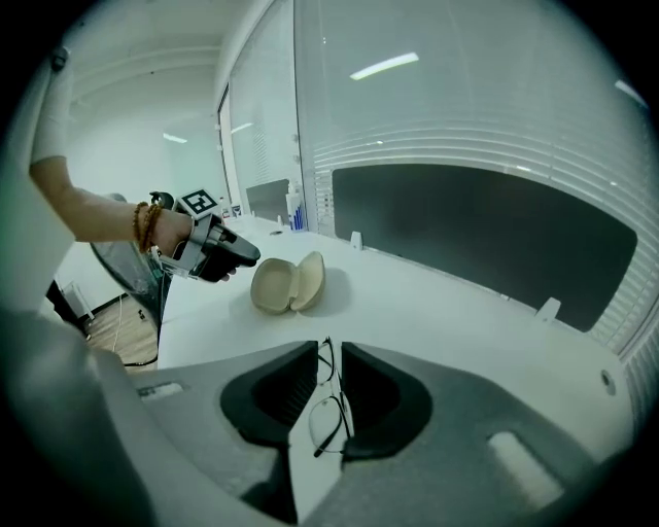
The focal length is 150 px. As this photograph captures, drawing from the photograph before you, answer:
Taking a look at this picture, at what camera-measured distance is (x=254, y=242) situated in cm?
66.5

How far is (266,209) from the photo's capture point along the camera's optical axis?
101.8 cm

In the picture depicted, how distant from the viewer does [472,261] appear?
27.3cm

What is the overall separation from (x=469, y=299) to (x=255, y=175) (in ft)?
4.439

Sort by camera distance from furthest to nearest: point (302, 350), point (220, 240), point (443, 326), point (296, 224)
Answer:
point (296, 224) > point (220, 240) > point (443, 326) > point (302, 350)

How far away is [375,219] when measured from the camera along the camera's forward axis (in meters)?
0.429

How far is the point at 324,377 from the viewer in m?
0.179

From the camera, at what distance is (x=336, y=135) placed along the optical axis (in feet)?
1.473

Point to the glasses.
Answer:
[331, 400]

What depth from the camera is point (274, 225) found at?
89.2 centimetres

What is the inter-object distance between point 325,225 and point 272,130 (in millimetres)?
644

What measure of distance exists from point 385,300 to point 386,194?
0.875 ft

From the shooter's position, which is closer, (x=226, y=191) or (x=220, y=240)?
(x=220, y=240)

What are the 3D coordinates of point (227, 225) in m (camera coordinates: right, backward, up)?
(-0.802, -1.063, 0.300)

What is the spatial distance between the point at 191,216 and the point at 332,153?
1.620 ft

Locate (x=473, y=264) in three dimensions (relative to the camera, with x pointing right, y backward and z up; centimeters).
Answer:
(31.5, -27.2, 0.1)

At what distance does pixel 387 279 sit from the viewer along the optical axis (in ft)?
1.160

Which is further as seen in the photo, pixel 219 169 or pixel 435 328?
pixel 219 169
